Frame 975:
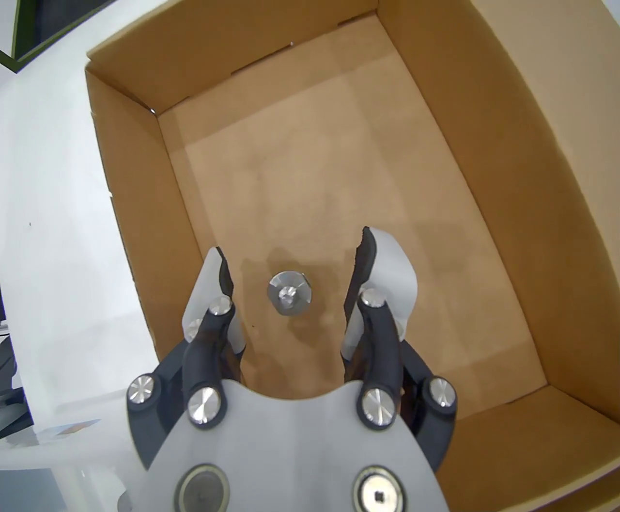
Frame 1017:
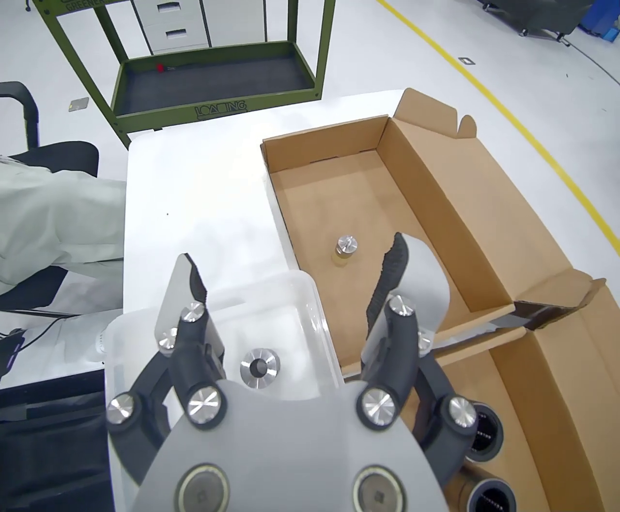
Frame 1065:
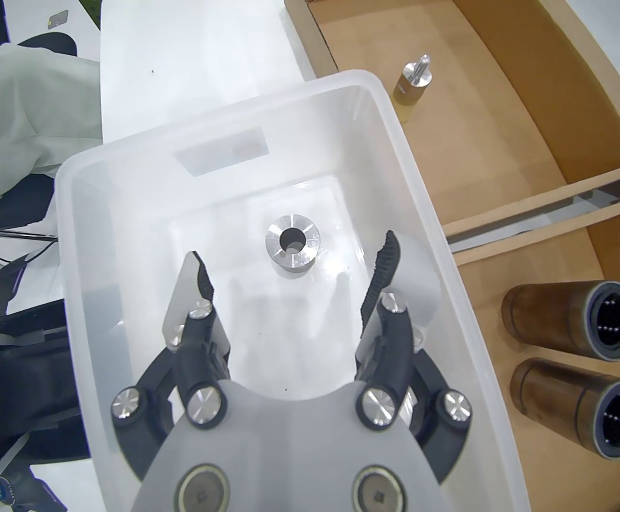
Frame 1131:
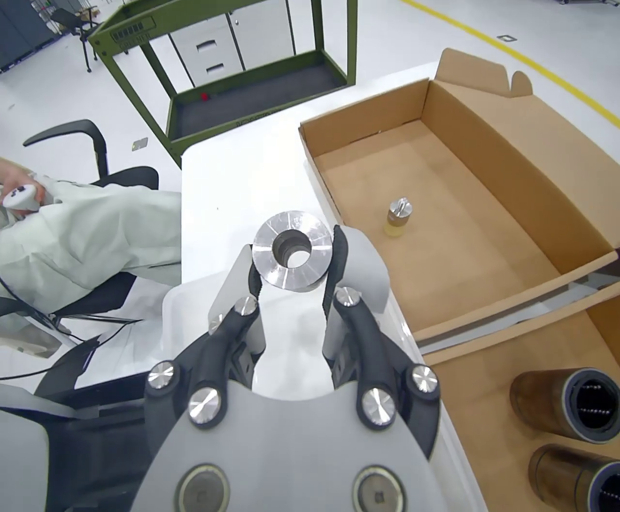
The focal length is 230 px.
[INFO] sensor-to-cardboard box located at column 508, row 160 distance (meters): 0.256
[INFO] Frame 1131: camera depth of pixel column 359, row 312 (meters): 0.083
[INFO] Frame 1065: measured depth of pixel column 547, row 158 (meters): 0.212
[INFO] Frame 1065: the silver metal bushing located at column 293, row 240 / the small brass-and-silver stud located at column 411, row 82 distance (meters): 0.162
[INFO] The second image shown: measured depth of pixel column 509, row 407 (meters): 0.254
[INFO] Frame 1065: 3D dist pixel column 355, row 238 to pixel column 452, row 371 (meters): 0.122
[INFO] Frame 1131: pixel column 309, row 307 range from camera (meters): 0.281
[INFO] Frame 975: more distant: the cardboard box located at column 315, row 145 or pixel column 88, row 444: cardboard box located at column 315, row 145
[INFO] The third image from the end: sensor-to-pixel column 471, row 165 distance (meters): 0.405
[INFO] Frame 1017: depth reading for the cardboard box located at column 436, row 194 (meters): 0.312
